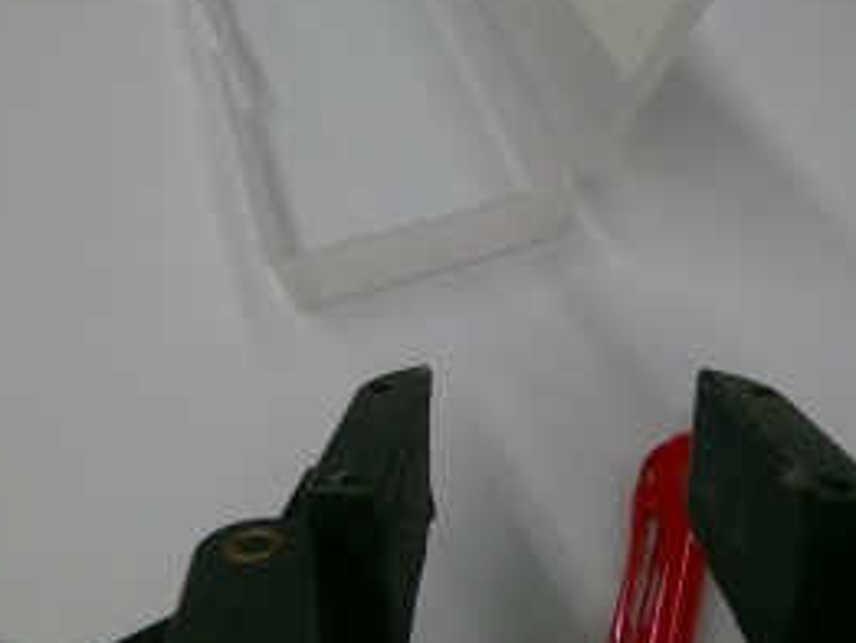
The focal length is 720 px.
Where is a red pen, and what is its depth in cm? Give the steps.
Pixel: (651, 588)
Endpoints: (622, 593), (699, 607)
Size in the image = √((699 - 622)² + (607 - 593)²) = 78 px
Actual size ≈ 1.4 cm
Distance = focal length · actual size / size in the image = 720 · 1.4 / 78 = 12.9 cm
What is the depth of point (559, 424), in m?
0.156
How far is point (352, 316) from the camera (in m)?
0.169
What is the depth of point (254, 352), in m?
0.165
